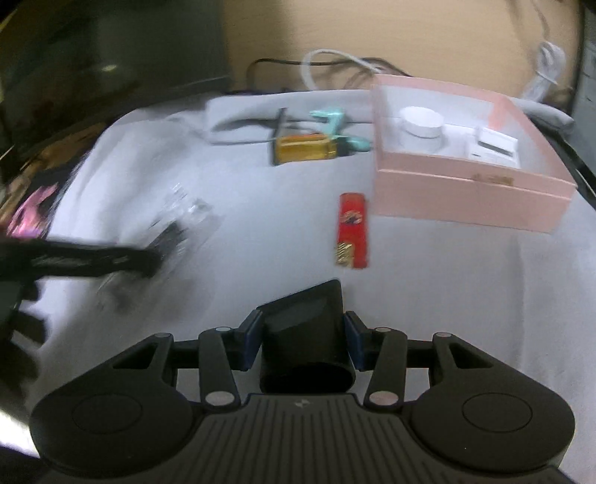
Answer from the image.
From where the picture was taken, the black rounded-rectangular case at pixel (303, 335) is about 0.12 metres away.
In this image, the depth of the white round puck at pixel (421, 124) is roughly 0.26 metres.
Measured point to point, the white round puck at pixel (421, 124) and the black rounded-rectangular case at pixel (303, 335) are 0.26 metres apart.
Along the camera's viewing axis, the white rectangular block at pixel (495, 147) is 0.25 metres out.
